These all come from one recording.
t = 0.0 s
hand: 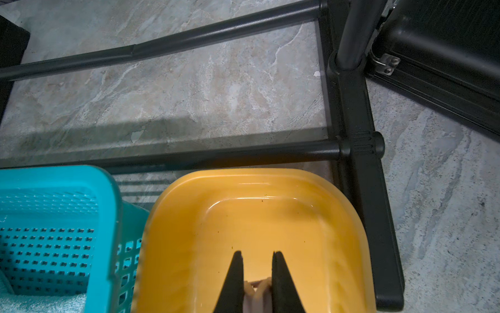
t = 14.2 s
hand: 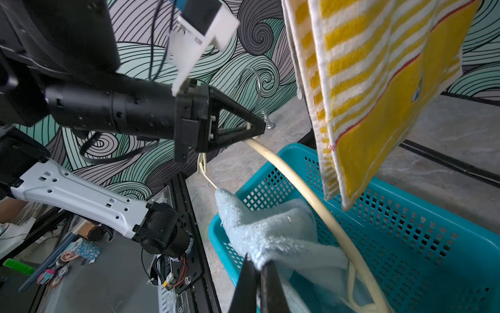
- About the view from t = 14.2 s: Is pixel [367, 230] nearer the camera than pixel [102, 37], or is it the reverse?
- Pixel [102, 37]
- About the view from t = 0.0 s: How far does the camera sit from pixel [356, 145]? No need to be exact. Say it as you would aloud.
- Six inches
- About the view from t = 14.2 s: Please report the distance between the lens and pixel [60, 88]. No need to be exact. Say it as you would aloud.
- Seven inches
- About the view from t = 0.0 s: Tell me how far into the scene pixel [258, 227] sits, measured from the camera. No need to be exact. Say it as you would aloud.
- Eight inches
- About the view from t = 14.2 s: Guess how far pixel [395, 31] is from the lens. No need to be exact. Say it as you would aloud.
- Six inches
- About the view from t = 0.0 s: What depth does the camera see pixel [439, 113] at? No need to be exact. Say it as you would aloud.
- Seven inches
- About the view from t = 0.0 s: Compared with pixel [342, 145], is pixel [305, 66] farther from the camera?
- Yes
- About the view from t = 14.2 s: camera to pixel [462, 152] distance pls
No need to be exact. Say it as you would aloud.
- Fourteen inches
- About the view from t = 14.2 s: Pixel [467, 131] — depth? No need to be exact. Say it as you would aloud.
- Fifteen inches
